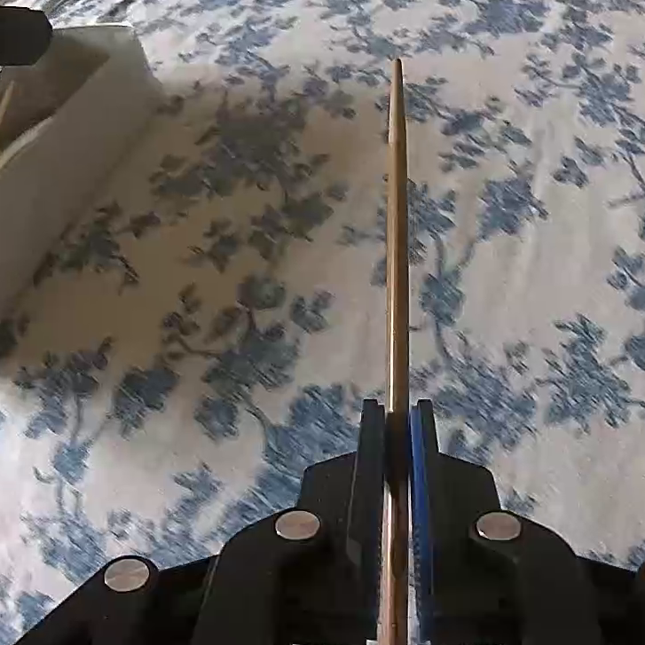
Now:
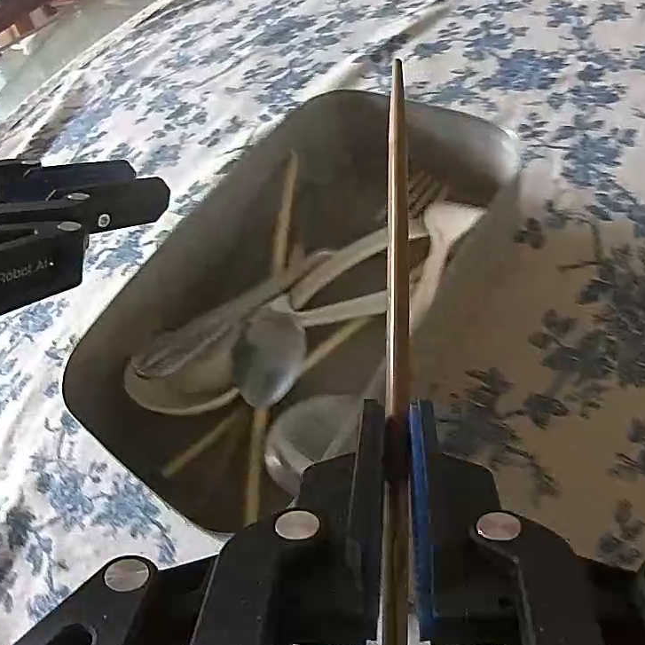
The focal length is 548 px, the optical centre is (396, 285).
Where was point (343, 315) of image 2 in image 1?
hidden
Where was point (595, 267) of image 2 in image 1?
[215, 119]
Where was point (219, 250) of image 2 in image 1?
out of view
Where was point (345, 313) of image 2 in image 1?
hidden
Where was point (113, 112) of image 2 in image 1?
out of view
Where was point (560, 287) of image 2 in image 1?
[182, 138]
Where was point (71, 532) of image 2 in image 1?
out of view
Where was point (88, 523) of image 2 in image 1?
out of view
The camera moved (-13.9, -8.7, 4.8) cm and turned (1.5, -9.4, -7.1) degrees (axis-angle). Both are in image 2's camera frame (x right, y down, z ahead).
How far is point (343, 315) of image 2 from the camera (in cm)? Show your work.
In image 1: hidden, so can't triangulate
Depth ≈ 23.9 cm
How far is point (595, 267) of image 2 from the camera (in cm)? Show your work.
In image 1: (215, 119)
Lens distortion: too large to triangulate
Depth ≈ 25.5 cm
